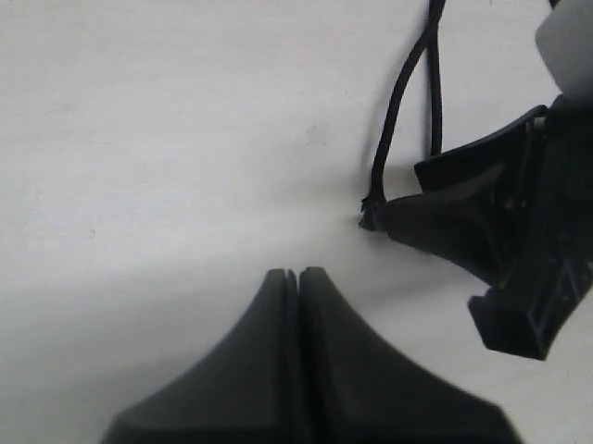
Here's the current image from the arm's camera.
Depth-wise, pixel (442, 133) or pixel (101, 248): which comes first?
Pixel (101, 248)
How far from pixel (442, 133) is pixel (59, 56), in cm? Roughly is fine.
24 centimeters
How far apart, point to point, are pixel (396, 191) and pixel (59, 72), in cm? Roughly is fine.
21 centimeters
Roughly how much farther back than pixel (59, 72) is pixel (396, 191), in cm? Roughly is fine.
5 centimeters
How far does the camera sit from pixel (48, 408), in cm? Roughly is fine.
22 centimeters
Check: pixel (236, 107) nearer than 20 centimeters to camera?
No
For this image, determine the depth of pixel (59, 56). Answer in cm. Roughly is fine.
24 centimeters
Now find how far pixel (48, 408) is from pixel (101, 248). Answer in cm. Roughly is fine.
8 centimeters
